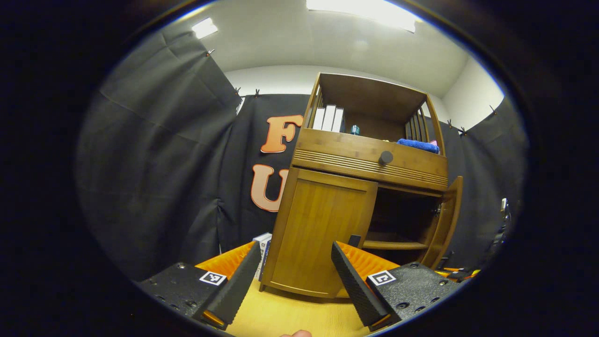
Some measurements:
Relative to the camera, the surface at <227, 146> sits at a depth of 99.6 centimetres.
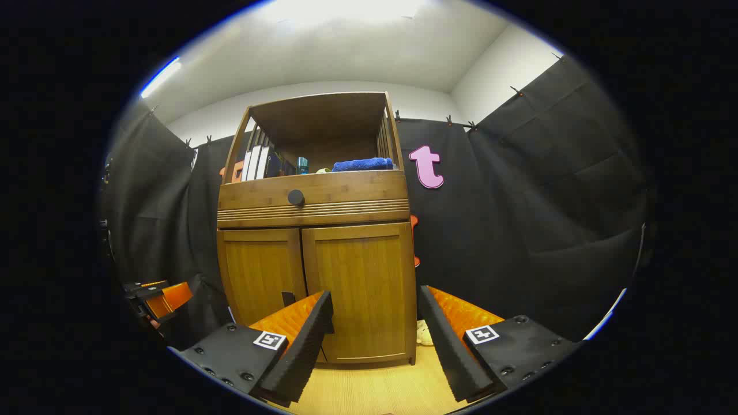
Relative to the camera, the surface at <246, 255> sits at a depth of 42.9 centimetres.
